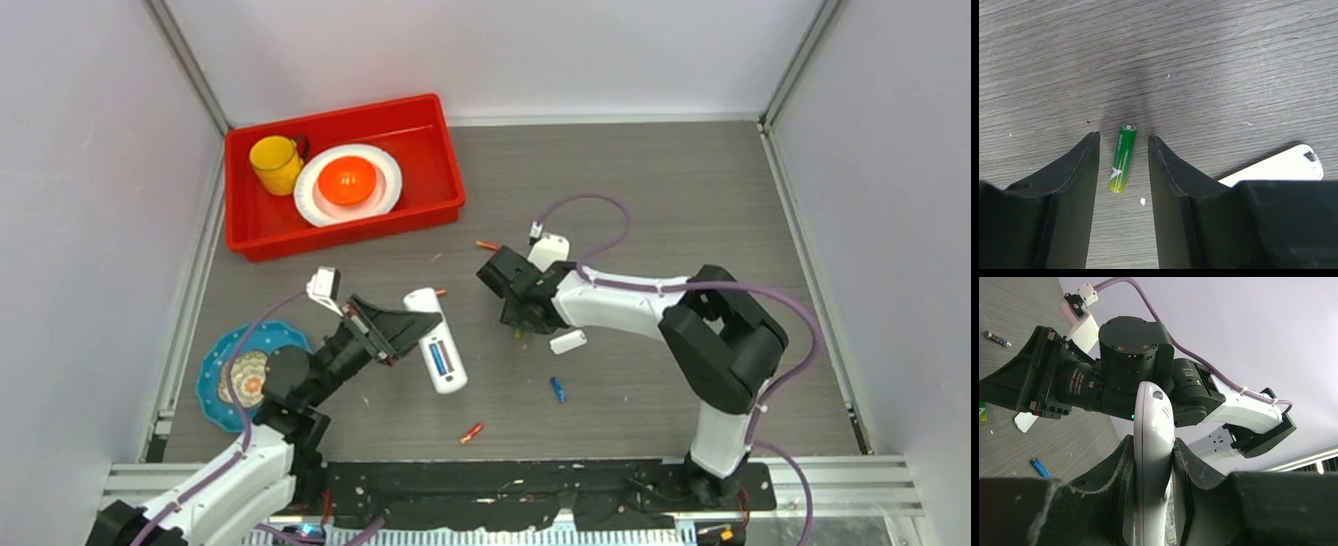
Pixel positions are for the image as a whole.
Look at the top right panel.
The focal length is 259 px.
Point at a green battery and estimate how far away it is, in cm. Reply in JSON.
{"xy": [1123, 159], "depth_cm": 15.2}
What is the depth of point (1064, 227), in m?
0.068
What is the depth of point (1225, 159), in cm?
15.2
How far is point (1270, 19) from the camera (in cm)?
12.7
